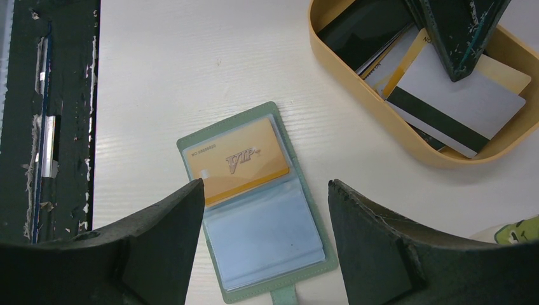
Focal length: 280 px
**Question:** Would shifting the tan VIP card near (502, 74) a little to the left in the picture bring it closer to the gold card near (238, 160) there?
**Answer:** yes

**Question:** If the picture were mirrored top-to-bottom, would the gold card near (238, 160) then sit nearer the bottom edge than the tan VIP card near (502, 74)?
**Answer:** no

**Question:** Suppose the gold card near (238, 160) got nudged directly toward the tan VIP card near (502, 74). Would it move to the left or right in the image?
**Answer:** right

